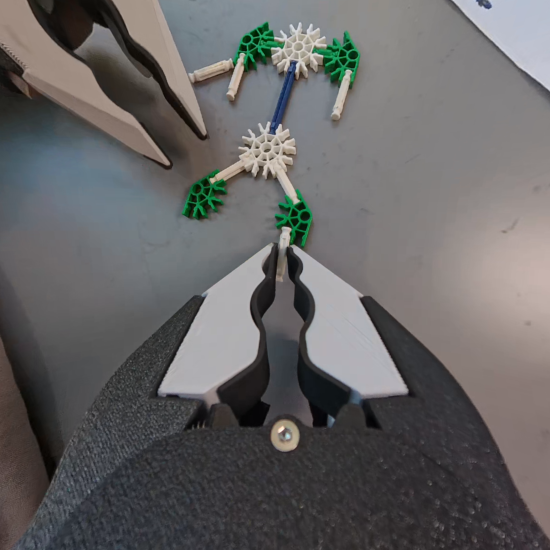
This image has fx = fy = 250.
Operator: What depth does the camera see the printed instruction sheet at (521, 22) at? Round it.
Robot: 0.16m
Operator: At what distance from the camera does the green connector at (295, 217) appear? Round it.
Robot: 0.16m
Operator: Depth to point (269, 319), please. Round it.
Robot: 0.16m
